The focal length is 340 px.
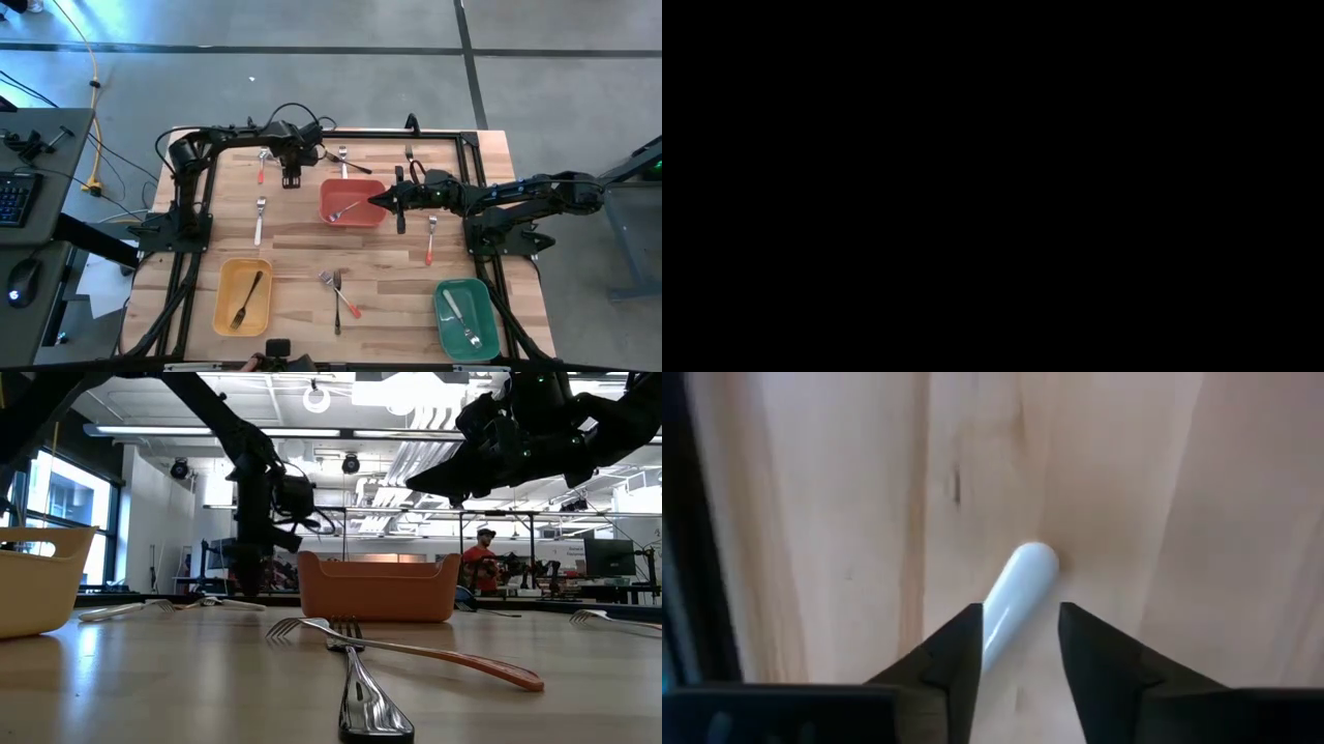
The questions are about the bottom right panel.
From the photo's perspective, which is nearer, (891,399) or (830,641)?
(891,399)

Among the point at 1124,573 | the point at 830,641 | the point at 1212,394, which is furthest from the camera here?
the point at 830,641

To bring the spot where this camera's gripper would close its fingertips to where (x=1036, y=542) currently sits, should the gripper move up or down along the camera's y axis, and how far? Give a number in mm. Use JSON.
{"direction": "up", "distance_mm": 26}

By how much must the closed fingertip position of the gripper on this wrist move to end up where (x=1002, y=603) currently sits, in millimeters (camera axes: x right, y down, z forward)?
(-7, -3, 12)

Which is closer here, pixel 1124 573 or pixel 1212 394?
pixel 1212 394

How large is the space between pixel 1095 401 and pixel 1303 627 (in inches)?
4.09

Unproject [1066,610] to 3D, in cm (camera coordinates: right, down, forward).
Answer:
(2.1, 1.5, 9.9)

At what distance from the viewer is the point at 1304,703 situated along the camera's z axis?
35 mm

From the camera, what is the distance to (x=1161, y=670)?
0.206ft

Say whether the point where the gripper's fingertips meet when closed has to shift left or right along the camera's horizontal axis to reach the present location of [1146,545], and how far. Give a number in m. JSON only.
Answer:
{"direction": "right", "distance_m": 0.041}

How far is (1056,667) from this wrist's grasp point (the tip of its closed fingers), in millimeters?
34

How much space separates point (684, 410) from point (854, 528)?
74 millimetres

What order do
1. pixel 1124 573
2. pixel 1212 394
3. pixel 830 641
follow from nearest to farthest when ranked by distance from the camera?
pixel 1212 394
pixel 1124 573
pixel 830 641

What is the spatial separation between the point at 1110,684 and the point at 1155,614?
0.06m

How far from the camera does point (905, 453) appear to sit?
11.5cm

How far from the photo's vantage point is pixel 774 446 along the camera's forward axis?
0.398 feet

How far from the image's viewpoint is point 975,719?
14.7 cm

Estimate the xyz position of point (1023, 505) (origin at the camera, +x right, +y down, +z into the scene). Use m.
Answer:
(0.010, -0.019, 0.115)

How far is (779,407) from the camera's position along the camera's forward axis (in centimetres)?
11.7

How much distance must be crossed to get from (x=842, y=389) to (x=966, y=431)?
4.4cm

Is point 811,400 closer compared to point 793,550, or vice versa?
point 811,400

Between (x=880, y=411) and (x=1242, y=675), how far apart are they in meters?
0.16

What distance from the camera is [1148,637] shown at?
0.402ft

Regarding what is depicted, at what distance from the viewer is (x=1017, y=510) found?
11.5 cm

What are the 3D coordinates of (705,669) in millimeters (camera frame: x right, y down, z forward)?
(-132, 50, 152)

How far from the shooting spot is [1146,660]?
0.07 meters

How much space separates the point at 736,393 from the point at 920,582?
0.306 feet
